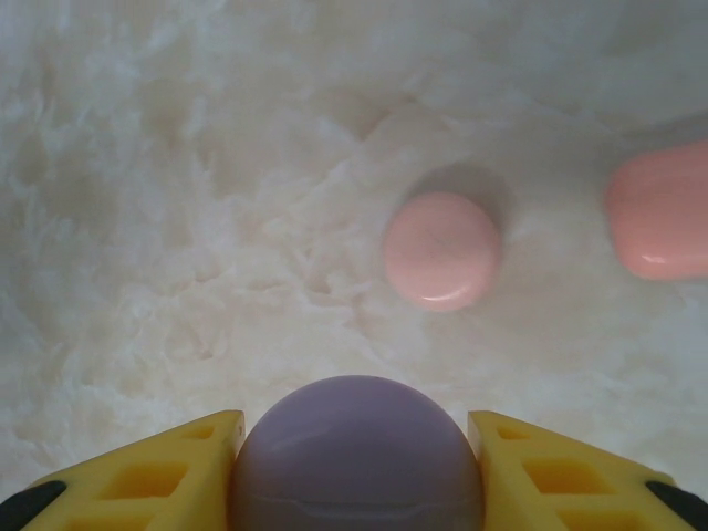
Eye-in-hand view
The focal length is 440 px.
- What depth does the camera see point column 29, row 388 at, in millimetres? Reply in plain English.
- Point column 29, row 388 appears at a camera distance of 324 millimetres.
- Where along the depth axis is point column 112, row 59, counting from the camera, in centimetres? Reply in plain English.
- The camera is separated from point column 112, row 59 by 27.1 centimetres.
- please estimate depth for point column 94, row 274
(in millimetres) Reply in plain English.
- Point column 94, row 274 has a depth from the camera of 288 millimetres.
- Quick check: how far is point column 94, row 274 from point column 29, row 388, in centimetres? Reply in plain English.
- From point column 94, row 274 to point column 29, row 388 it is 11.8 centimetres.
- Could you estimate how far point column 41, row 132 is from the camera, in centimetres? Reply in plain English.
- Looking through the camera, point column 41, row 132 is about 30.3 centimetres away.
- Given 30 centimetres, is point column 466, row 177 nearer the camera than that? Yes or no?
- yes
